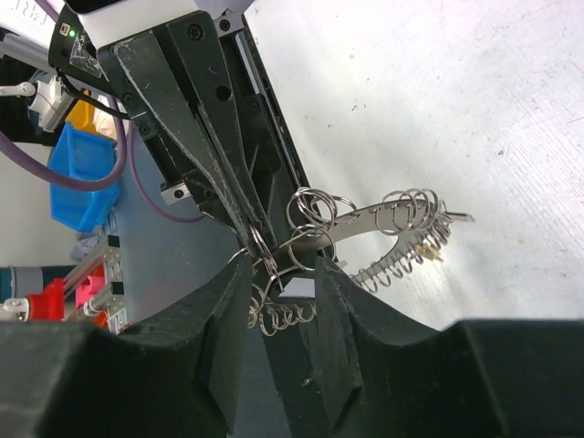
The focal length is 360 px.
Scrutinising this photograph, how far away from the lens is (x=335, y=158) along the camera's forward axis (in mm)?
502

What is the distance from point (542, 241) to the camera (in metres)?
0.331

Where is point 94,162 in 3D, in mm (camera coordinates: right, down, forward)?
(-486, -136, 886)

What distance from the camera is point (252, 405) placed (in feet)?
1.686

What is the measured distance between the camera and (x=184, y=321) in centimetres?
7.8

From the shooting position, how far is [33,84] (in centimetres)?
126.1

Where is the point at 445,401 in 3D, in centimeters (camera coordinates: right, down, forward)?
(1.5, 1.8, 3.5)

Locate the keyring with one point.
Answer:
[383, 219]

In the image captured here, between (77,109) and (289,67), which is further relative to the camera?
(77,109)

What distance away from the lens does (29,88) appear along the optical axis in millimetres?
1218

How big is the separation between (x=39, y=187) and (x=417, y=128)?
2773 millimetres

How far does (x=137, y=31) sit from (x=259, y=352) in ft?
1.479

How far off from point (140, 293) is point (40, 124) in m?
0.986

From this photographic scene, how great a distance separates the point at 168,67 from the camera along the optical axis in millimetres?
176

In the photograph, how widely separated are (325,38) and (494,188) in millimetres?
349

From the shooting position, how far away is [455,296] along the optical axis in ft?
1.214

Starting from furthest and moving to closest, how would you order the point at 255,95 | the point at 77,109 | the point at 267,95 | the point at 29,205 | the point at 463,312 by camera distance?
1. the point at 29,205
2. the point at 77,109
3. the point at 267,95
4. the point at 463,312
5. the point at 255,95

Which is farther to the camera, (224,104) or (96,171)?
(96,171)
